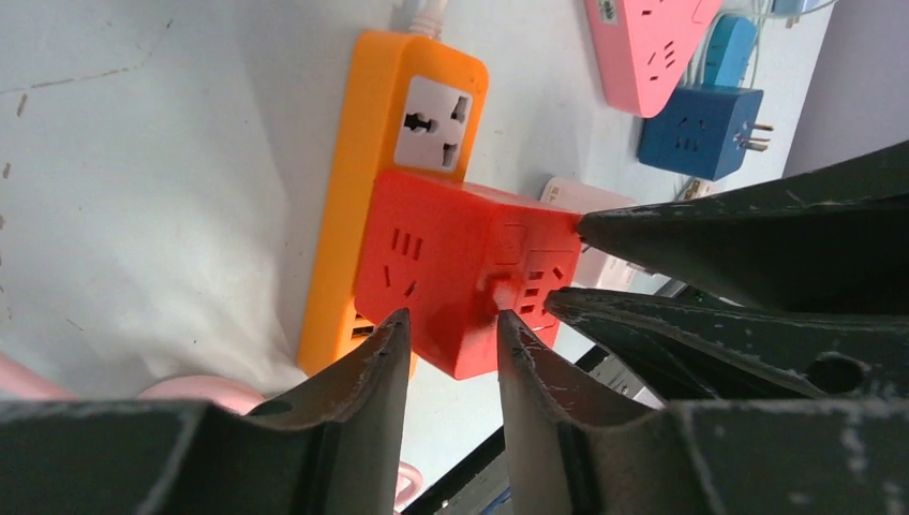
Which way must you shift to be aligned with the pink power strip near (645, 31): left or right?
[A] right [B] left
[A]
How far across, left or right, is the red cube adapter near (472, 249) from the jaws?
Right: 0.6 cm.
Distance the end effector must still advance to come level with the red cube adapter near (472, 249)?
1.3 cm.
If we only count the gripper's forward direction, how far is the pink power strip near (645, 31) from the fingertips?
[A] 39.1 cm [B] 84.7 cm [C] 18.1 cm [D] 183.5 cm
[C]
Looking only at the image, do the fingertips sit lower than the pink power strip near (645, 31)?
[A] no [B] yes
[B]
